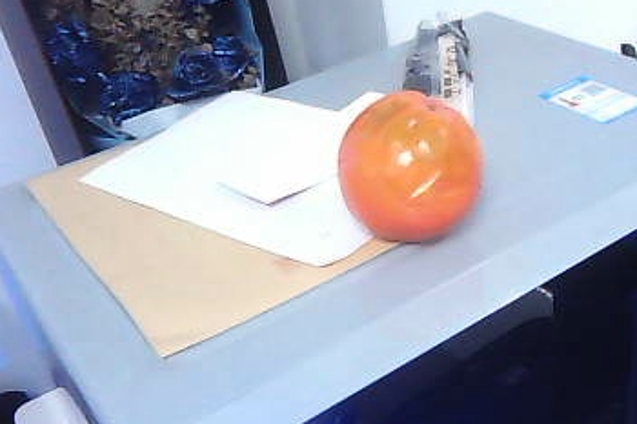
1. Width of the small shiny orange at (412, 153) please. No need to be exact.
8 centimeters
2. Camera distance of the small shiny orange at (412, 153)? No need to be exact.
41 centimeters
